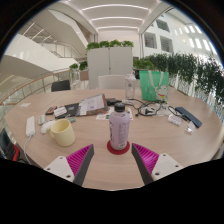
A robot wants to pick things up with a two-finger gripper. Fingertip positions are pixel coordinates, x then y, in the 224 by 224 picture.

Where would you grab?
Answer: [[110, 110], [132, 119]]

